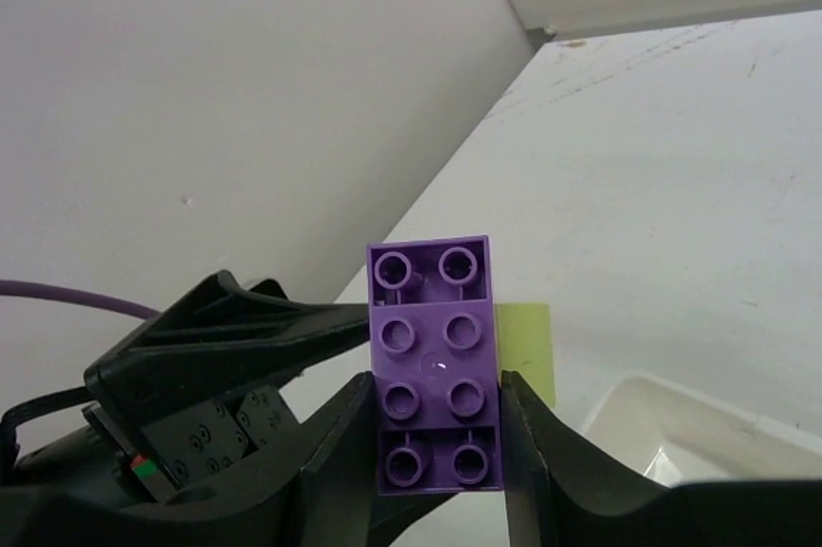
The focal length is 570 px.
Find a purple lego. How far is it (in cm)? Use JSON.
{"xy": [431, 299], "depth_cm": 14.7}
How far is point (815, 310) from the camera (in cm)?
30.9
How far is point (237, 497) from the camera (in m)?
0.072
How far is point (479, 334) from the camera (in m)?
0.137
